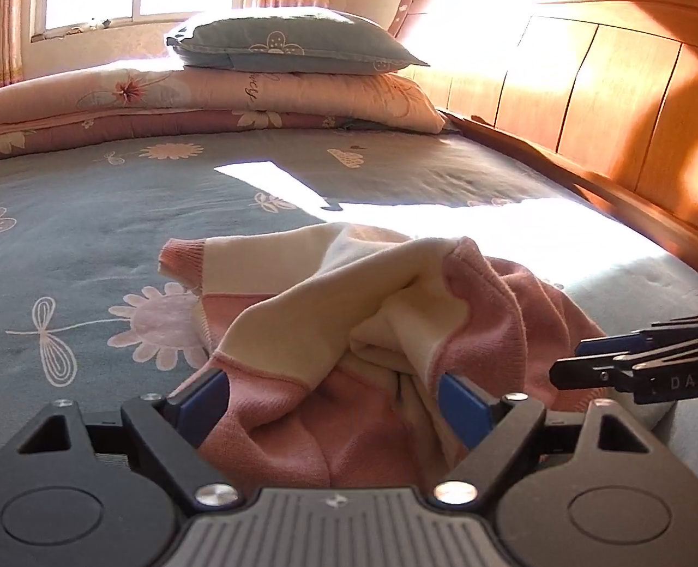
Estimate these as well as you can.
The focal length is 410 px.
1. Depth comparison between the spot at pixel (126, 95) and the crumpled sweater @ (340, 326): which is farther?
spot at pixel (126, 95)
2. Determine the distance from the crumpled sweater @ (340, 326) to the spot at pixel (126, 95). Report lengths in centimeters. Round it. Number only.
97
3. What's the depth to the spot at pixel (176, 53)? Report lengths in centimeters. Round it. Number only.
86
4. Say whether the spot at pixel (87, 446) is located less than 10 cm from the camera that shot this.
yes
